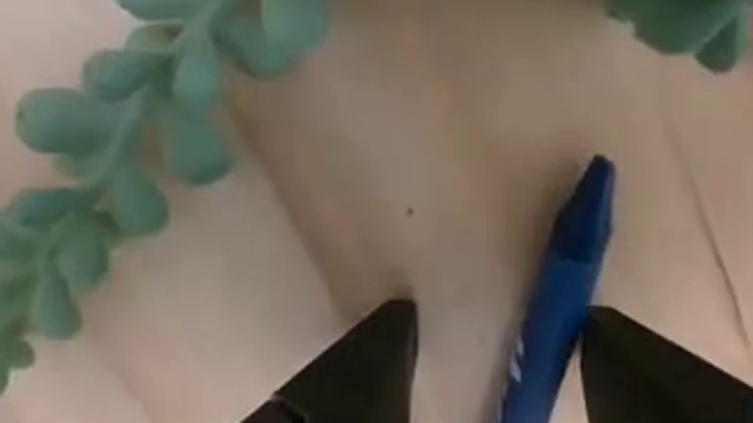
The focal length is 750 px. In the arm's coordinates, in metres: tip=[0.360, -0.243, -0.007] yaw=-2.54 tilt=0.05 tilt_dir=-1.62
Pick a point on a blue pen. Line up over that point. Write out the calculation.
Blue pen: at (584, 221)
Where the gripper would land: (503, 332)
Error right in the picture ≈ 0.008 m
Error up in the picture ≈ 0.020 m
Picture right, in the arm's axes = (cos(yaw), sin(yaw)) = (cos(-2.54), sin(-2.54)) = (-0.824, -0.566)
Picture up, in the arm's axes = (-sin(yaw), cos(yaw)) = (0.566, -0.824)
Move = error right · picture right + error up · picture up = 0.008 · (-0.824, -0.566) + 0.020 · (0.566, -0.824) = (0.005, -0.021) m
Target = tip + move = (0.360, -0.243) + (0.005, -0.021) = (0.365, -0.264) m
Length of the move = √(0.005² + (-0.021)²) = 0.022 m
Lined up before the move (within 0.02 m)? 0.022 ≥ 0.02, so no
